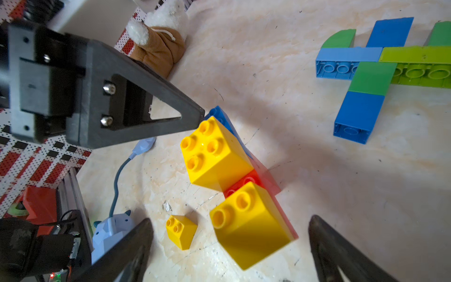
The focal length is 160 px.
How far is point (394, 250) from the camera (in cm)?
13.4
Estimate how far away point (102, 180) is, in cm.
41.4
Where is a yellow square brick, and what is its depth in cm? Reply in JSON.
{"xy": [180, 227], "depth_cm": 21.0}
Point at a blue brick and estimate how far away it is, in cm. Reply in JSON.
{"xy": [357, 115], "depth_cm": 15.8}
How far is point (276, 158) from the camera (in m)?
0.21
